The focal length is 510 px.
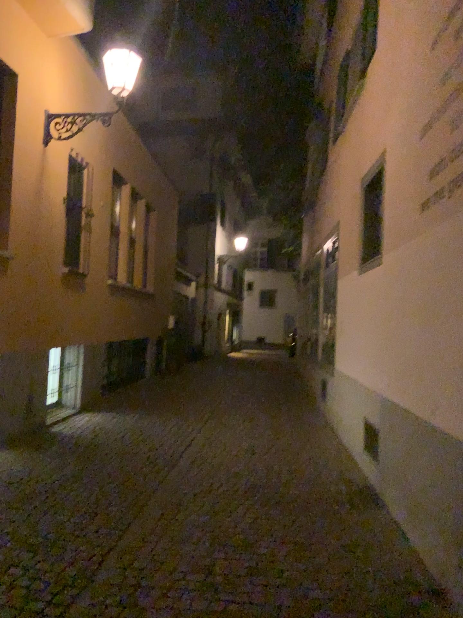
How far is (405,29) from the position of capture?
4430 mm

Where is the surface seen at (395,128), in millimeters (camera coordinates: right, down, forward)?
(1467, -1549, 4574)

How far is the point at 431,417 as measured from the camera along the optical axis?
10.7 ft

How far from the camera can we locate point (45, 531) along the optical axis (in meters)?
3.58

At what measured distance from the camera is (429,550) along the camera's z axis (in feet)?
10.0

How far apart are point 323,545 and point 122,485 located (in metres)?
1.91

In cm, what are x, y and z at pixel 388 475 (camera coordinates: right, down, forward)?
(130, 142, 422)

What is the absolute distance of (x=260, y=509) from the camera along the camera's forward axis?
4109mm

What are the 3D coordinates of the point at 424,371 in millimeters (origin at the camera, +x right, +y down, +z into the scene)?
(1311, 470, 3477)

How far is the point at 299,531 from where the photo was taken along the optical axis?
3.71 meters

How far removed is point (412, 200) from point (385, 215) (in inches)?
33.4

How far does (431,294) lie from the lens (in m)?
3.42

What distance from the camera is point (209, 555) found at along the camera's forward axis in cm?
333

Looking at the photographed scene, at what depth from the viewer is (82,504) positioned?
4.08 metres
